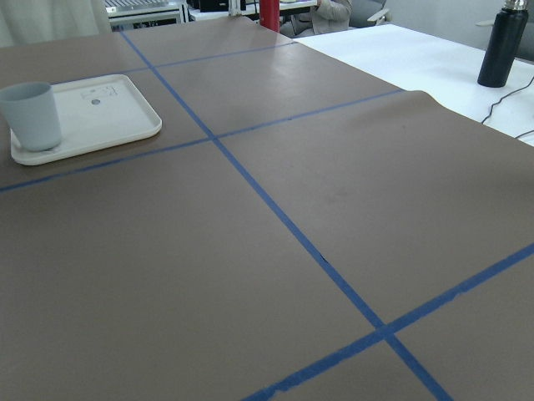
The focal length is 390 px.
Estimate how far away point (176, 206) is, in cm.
46.9
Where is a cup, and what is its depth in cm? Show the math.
Pixel: (28, 110)
Edges: (22, 84), (37, 151)
Span in pixels = sqrt((37 - 22)^2 + (151 - 84)^2) = 69 px
True span: about 10.1 cm
Depth = focal length * true span / span in pixels = 390 * 10.1 / 69 = 57.1 cm
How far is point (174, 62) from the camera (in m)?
0.93
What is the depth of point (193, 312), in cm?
34.3
